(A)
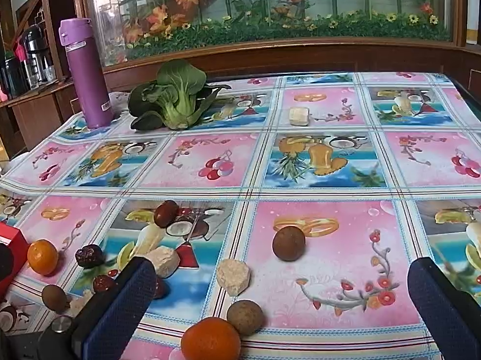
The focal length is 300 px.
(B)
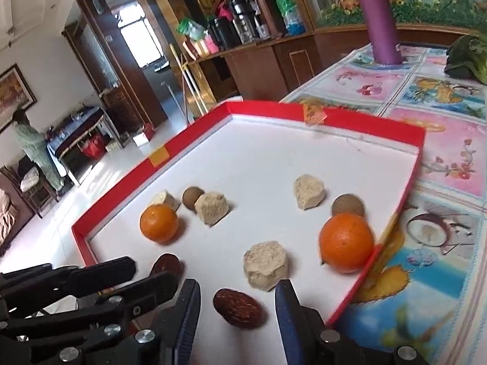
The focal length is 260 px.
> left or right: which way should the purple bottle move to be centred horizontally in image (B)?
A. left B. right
A.
